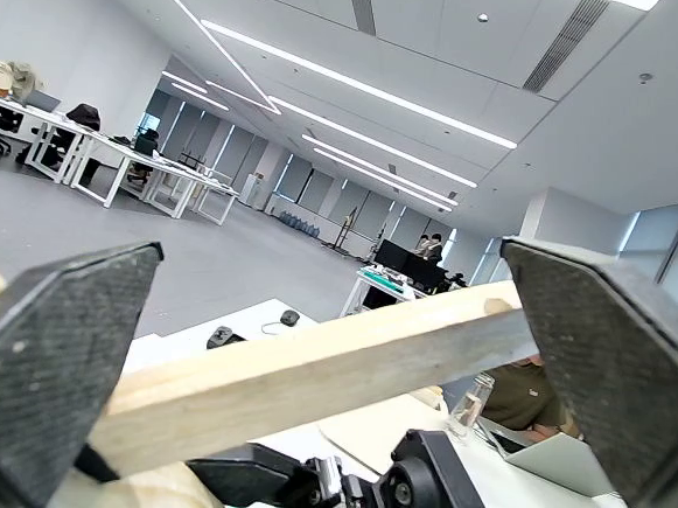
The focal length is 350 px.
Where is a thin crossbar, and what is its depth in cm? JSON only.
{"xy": [324, 368], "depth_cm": 9.7}
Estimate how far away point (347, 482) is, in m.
0.17
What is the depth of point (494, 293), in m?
0.11
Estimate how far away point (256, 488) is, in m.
0.17
